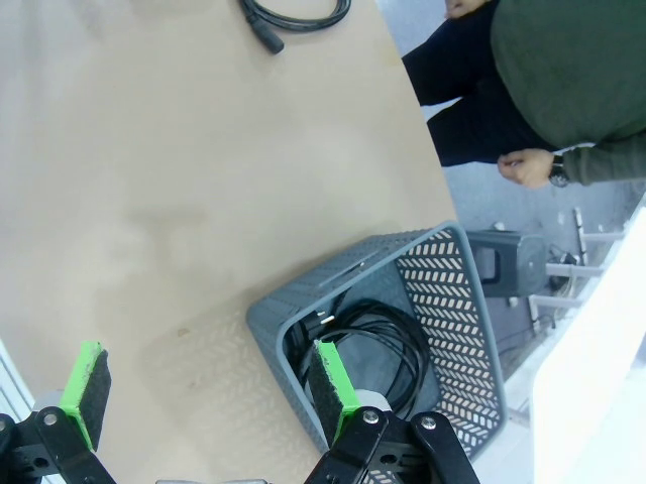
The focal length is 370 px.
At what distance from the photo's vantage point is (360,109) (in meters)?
0.385

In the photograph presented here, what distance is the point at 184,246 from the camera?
14.98 inches

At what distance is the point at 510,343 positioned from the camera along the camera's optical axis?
5.351 feet

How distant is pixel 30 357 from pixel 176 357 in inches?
8.10

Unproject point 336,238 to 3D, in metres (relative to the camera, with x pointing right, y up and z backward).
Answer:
(0.020, 0.016, -0.382)

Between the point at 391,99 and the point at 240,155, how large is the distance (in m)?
0.180

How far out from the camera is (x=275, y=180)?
383mm

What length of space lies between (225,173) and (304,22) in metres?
0.210

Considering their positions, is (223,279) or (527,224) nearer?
(223,279)

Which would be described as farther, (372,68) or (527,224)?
(527,224)

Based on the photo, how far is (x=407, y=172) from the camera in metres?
0.383

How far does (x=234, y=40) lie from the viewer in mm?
389

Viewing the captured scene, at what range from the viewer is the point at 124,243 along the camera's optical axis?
0.380m

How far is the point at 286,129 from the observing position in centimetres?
38.5

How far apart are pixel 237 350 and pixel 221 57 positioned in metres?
0.338

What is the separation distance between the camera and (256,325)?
0.341m

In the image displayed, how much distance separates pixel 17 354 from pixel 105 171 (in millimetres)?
263

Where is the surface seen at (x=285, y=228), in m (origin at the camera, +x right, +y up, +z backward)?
(-0.033, 0.026, -0.381)

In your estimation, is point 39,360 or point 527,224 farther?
point 527,224

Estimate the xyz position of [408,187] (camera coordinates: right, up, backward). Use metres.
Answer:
(0.098, 0.071, -0.383)

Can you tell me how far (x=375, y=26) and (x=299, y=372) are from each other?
1.366ft
